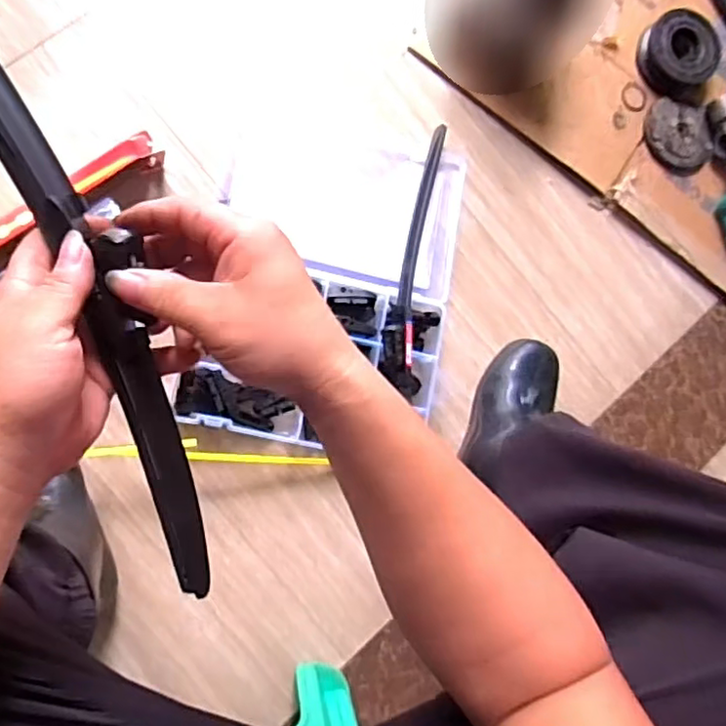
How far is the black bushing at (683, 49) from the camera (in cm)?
84.1
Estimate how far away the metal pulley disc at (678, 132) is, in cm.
84.6
